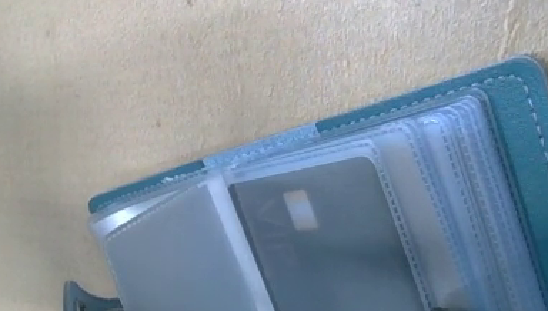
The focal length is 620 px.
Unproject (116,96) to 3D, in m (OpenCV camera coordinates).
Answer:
(-0.053, -0.019, 0.212)

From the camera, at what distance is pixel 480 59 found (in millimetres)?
140

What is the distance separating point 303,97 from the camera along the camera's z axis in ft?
0.556

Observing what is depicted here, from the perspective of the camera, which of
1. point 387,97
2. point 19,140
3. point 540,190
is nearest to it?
point 540,190

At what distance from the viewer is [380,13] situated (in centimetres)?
15.1

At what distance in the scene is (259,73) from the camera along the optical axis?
0.577 ft

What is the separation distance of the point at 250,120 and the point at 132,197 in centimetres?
5.3

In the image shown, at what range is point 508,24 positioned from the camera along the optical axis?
0.134 metres

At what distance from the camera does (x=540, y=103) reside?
0.429 ft

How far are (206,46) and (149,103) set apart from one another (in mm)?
32

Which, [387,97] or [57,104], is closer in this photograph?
[387,97]

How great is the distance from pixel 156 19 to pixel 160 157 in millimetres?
45

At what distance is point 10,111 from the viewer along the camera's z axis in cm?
25.1

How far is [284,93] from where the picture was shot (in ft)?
0.567

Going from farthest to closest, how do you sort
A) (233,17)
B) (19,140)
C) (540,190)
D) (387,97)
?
1. (19,140)
2. (233,17)
3. (387,97)
4. (540,190)

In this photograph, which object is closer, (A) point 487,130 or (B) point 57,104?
(A) point 487,130

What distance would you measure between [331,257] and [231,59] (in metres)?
0.063

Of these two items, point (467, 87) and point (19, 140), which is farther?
point (19, 140)

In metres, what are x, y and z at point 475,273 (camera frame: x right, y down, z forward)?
(0.047, 0.027, 0.140)

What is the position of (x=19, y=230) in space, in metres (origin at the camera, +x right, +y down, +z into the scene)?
(-0.113, 0.034, 0.275)

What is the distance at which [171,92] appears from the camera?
0.197 meters

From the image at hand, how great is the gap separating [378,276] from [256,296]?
0.131 ft
